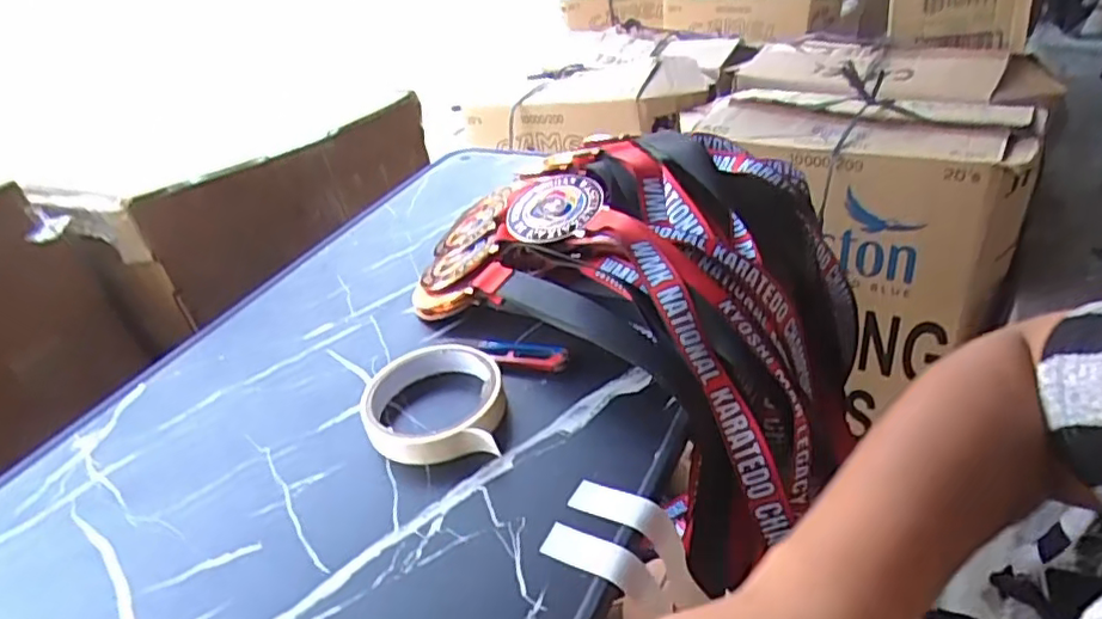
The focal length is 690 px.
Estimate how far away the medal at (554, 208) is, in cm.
53.8
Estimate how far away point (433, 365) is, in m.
0.424
